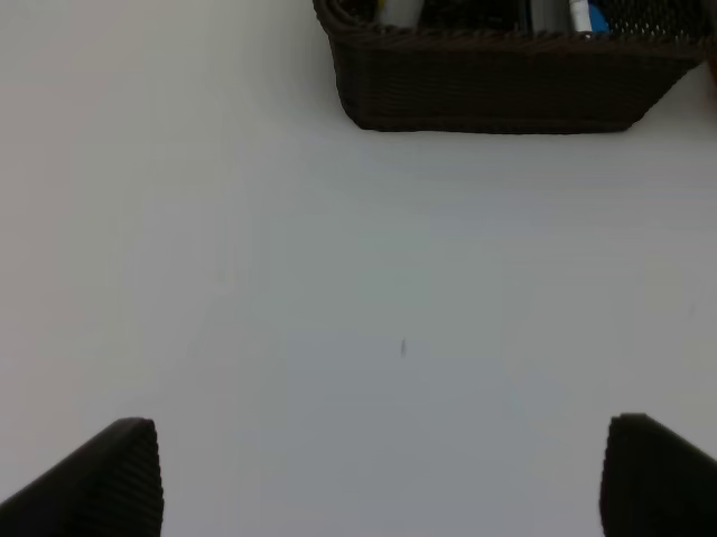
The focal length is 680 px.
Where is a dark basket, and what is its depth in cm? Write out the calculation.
Position in the image: (504, 78)
Edge pixels: (335, 67), (692, 67)
Size in pixels = 692 − 335 = 357 px
Actual size ≈ 24.6 cm
Distance from the camera = focal length × actual size / size in pixels = 680 × 24.6 / 357 = 46.9 cm
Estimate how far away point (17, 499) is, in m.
0.091
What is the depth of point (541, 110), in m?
0.512
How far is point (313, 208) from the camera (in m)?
0.475
